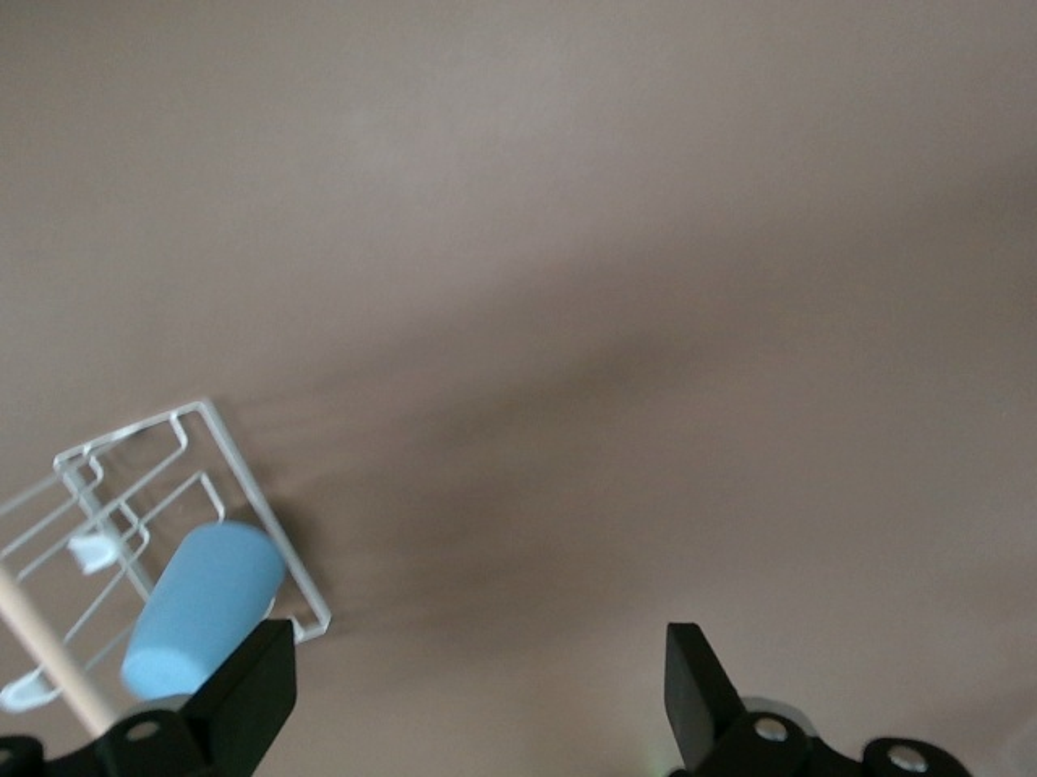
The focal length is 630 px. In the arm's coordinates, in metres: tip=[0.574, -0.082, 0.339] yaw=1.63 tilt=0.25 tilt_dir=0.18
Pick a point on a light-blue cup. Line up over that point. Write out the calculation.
Light-blue cup: at (217, 586)
Spot straight below the gripper: (496, 331)
Offset right in the picture ≈ -0.201 m
Offset up in the picture ≈ -0.155 m
Picture right, in the arm's axes = (cos(yaw), sin(yaw)) = (cos(1.63), sin(1.63)) = (-0.059, 0.998)
Picture up, in the arm's axes = (-sin(yaw), cos(yaw)) = (-0.998, -0.059)
Move = offset right × picture right + offset up × picture up = -0.201 × (-0.059, 0.998) + (-0.155) × (-0.998, -0.059) = (0.167, -0.191) m
New position = tip + move = (0.574, -0.082) + (0.167, -0.191) = (0.741, -0.273) m
Distance to move = √(0.167² + (-0.191)²) = 0.254 m
Lined up before moving (within 0.02 m)? 0.254 ≥ 0.02, so no
